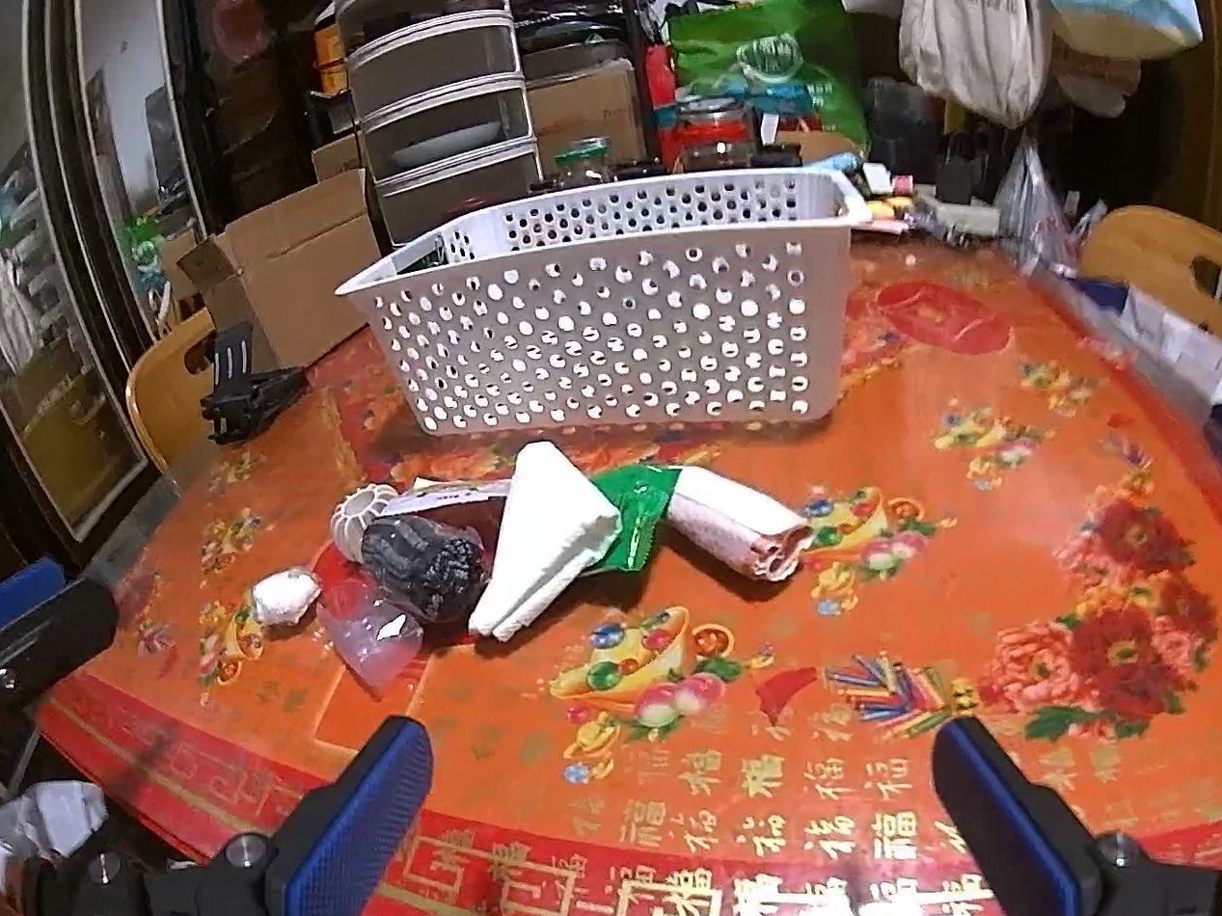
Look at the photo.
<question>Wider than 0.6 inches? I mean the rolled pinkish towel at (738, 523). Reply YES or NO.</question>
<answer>YES</answer>
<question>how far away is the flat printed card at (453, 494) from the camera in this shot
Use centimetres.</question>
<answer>26.9 centimetres or so.</answer>
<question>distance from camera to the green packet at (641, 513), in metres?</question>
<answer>0.250 metres from the camera.</answer>
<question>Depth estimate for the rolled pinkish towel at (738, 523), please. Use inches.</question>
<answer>Around 9.4 inches.</answer>
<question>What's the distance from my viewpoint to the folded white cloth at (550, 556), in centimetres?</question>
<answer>23.1 centimetres or so.</answer>
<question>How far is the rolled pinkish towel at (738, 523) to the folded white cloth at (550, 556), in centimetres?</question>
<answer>It comes to 7.6 centimetres.</answer>
